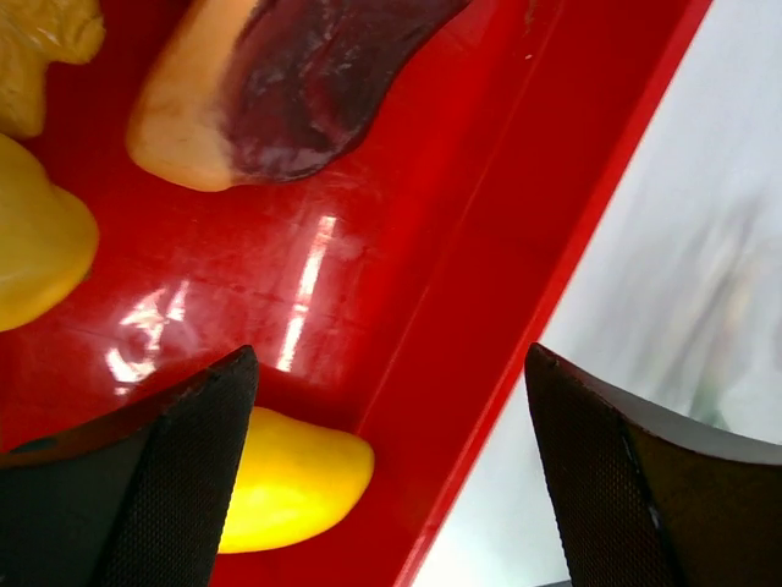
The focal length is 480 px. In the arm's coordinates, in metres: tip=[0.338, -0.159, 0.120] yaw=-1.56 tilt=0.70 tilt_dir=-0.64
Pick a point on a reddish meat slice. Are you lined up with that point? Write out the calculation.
Reddish meat slice: pixel (306, 75)
Where the gripper would land if it went straight down: (298, 271)
Error right in the image ≈ 0.004 m
Error up in the image ≈ 0.087 m
Image right, in the arm's axes = (cos(yaw), sin(yaw)) = (cos(-1.56), sin(-1.56)) = (0.011, -1.000)
Image up, in the arm's axes = (-sin(yaw), cos(yaw)) = (1.000, 0.011)
Move = error right · image right + error up · image up = 0.004 · (0.011, -1.000) + 0.087 · (1.000, 0.011) = (0.087, -0.003) m
Target = tip + move = (0.338, -0.159) + (0.087, -0.003) = (0.425, -0.162) m
Distance to move = √(0.087² + (-0.003)²) = 0.087 m
Lined up (within 0.02 m)? 0.087 ≥ 0.02, so no
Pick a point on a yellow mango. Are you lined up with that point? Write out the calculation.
Yellow mango: pixel (293, 483)
Where the gripper would land if it went straight down: (298, 271)
Error right in the image ≈ -0.022 m
Error up in the image ≈ -0.086 m
Image right, in the arm's axes = (cos(yaw), sin(yaw)) = (cos(-1.56), sin(-1.56)) = (0.011, -1.000)
Image up, in the arm's axes = (-sin(yaw), cos(yaw)) = (1.000, 0.011)
Move = error right · image right + error up · image up = -0.022 · (0.011, -1.000) + (-0.086) · (1.000, 0.011) = (-0.086, 0.021) m
Target = tip + move = (0.338, -0.159) + (-0.086, 0.021) = (0.252, -0.138) m
Distance to move = √((-0.086)² + 0.021²) = 0.089 m
Lined up (within 0.02 m)? 0.089 ≥ 0.02, so no
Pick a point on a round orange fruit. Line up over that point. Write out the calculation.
Round orange fruit: pixel (31, 243)
Where the gripper would land if it went straight down: (298, 271)
Error right in the image ≈ -0.093 m
Error up in the image ≈ 0.036 m
Image right, in the arm's axes = (cos(yaw), sin(yaw)) = (cos(-1.56), sin(-1.56)) = (0.011, -1.000)
Image up, in the arm's axes = (-sin(yaw), cos(yaw)) = (1.000, 0.011)
Move = error right · image right + error up · image up = -0.093 · (0.011, -1.000) + 0.036 · (1.000, 0.011) = (0.035, 0.093) m
Target = tip + move = (0.338, -0.159) + (0.035, 0.093) = (0.373, -0.066) m
Distance to move = √(0.035² + 0.093²) = 0.099 m
Lined up before moving (within 0.02 m)? 0.099 ≥ 0.02, so no
